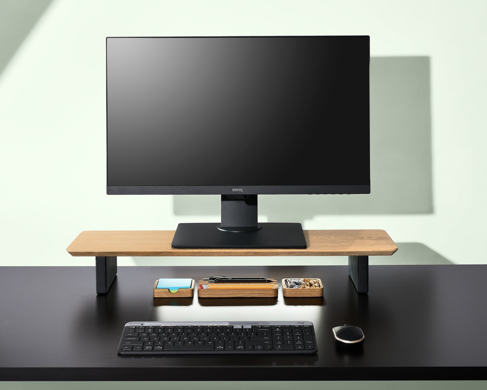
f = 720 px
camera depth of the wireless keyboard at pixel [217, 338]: 1.36 m
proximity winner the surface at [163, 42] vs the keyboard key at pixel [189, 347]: the keyboard key at pixel [189, 347]
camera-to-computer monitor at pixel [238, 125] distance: 1.58 m
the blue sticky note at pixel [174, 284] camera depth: 1.61 m
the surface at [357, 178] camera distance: 1.60 m
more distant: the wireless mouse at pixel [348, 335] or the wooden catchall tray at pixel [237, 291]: the wooden catchall tray
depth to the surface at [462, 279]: 1.69 m
